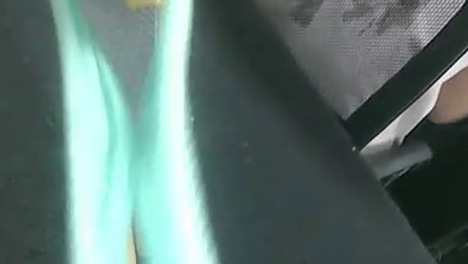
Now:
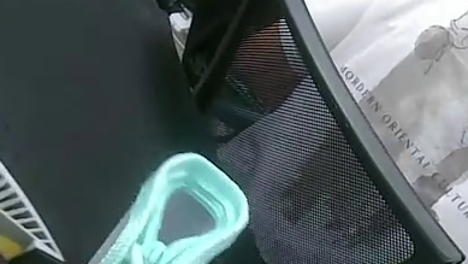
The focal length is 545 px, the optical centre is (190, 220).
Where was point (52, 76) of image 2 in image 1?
out of view
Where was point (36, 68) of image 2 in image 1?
out of view
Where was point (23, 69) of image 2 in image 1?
out of view
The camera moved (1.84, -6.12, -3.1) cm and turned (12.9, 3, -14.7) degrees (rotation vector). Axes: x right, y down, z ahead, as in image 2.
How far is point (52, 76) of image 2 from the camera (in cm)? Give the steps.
Same point in image 1: out of view, so can't triangulate
Depth by eye: about 54.9 cm
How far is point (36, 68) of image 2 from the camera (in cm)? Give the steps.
Same point in image 1: out of view, so can't triangulate
Depth by eye: about 53.9 cm
